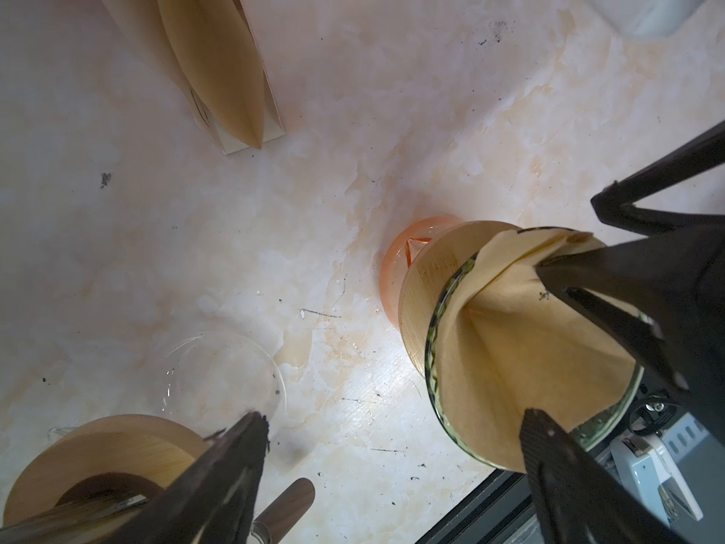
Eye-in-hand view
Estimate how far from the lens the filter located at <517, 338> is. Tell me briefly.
Close to 162 mm.

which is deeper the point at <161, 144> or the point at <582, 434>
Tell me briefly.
Farther: the point at <161, 144>

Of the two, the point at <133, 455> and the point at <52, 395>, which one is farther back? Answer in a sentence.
The point at <52, 395> is the farther one.

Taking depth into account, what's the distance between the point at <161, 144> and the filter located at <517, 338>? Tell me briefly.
Estimated: 288 mm.

